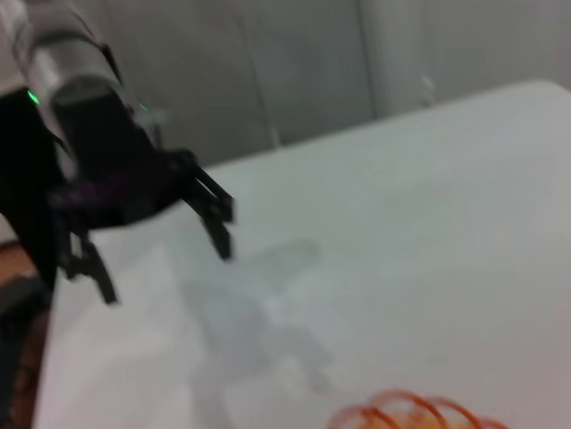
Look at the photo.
Operator: Find the distance between the surface at (380, 48) and the camera.
Robot: 1.69 metres
Operator: How far are the surface at (286, 353) and the surface at (65, 370) from each other?
Robot: 0.18 metres
Operator: Please report the distance between the lens and the surface at (286, 353).
Robot: 0.50 metres
Operator: Check whether the distance from the camera to the surface at (65, 370) exceeds 0.7 metres.
Robot: No
Operator: Find the distance between the surface at (278, 194) and the camera.
Robot: 0.70 metres
Operator: From the camera's point of view, is the surface at (42, 307) more than 2.9 metres away?
Robot: No
Operator: From the camera, how far is the surface at (241, 96)?
Robot: 1.82 metres
